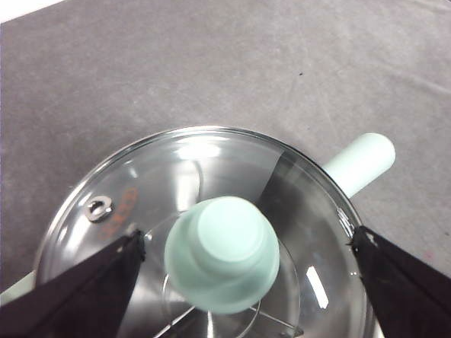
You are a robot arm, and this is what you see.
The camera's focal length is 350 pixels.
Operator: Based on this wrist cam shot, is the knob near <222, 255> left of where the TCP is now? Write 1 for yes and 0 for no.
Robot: 1
